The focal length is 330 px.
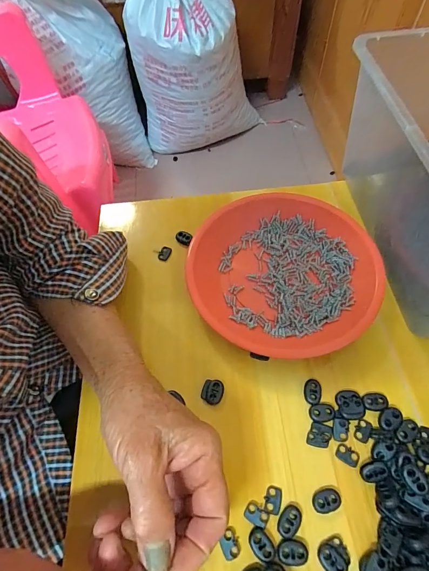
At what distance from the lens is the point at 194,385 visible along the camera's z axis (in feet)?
0.982

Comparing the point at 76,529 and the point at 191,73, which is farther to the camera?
the point at 191,73

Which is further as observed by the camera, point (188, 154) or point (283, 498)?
point (188, 154)

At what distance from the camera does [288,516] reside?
25.0cm

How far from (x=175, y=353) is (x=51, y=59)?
0.940 metres

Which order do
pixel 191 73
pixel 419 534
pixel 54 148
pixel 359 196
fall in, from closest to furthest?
pixel 419 534
pixel 359 196
pixel 54 148
pixel 191 73

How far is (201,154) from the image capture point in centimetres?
119.5

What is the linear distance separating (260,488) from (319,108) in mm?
1285

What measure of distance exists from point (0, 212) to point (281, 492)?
31.5cm

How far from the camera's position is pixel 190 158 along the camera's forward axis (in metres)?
1.182

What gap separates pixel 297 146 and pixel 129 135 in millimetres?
581

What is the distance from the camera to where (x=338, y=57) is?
1036 millimetres

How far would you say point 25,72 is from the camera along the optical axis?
2.753 feet

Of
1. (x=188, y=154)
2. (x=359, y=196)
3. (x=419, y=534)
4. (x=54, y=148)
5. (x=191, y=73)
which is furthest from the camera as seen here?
(x=188, y=154)

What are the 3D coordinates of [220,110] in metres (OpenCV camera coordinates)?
(0.017, -0.532, 0.998)

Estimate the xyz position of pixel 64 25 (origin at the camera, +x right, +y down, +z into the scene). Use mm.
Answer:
(-389, -672, 847)

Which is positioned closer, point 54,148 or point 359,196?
point 359,196

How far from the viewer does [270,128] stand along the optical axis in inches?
46.55

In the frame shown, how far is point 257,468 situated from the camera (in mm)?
268

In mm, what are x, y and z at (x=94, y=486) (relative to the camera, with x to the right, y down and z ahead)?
(-98, 165, 269)

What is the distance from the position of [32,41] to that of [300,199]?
0.821 meters

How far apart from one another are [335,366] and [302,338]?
0.040 metres

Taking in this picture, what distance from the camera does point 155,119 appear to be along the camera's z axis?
1038 mm
